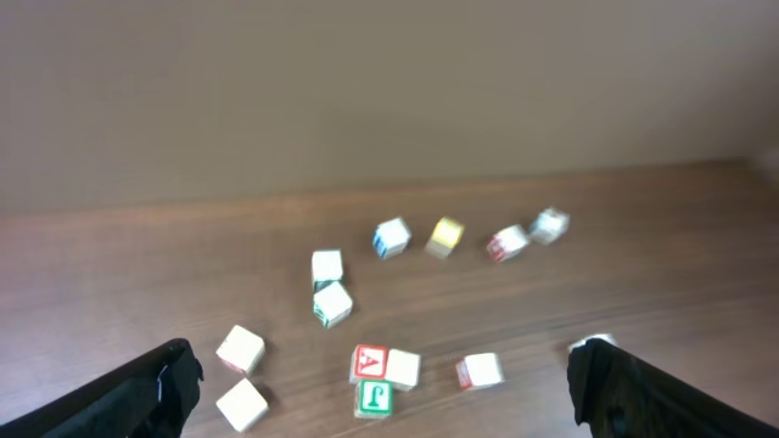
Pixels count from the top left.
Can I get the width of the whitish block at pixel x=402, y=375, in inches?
About 1.2 in
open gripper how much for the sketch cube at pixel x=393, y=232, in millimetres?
About 46 mm
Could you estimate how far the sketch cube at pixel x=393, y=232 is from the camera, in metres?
About 0.459 m
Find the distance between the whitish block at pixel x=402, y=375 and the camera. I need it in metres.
About 0.373 m
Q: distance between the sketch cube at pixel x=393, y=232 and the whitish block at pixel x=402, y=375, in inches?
About 6.2 in
